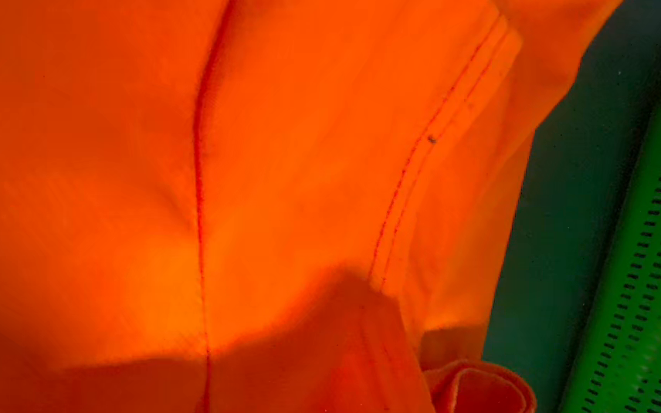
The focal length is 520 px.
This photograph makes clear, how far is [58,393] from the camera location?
3.39 inches

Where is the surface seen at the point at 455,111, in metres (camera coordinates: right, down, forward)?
(0.033, -0.025, 0.175)

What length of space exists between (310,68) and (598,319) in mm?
431

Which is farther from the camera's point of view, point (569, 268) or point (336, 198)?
point (569, 268)

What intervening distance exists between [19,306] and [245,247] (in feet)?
0.169

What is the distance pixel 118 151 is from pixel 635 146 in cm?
46.6

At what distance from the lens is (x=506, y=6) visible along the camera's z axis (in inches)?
7.19

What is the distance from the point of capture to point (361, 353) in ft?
0.506

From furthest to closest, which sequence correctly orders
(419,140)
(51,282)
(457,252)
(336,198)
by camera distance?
(457,252) → (419,140) → (336,198) → (51,282)

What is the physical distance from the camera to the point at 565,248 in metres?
0.401

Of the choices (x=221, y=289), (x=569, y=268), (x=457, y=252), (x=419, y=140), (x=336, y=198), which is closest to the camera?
(x=221, y=289)

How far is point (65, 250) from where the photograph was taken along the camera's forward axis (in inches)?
3.14

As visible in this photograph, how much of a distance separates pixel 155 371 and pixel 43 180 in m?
0.046

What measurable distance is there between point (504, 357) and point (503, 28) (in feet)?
0.757

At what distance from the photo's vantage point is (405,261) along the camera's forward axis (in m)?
0.181

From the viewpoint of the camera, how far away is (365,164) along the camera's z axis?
0.490 feet

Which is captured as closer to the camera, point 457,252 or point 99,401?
point 99,401

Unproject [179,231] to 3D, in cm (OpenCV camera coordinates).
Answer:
(-2.9, 0.5, 9.7)

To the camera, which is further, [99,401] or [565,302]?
[565,302]

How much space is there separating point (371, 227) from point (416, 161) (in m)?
0.023

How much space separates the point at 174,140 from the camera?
91 millimetres

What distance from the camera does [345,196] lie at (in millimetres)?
146

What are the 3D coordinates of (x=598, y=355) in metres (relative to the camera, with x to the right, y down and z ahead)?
(0.191, 0.109, 0.473)
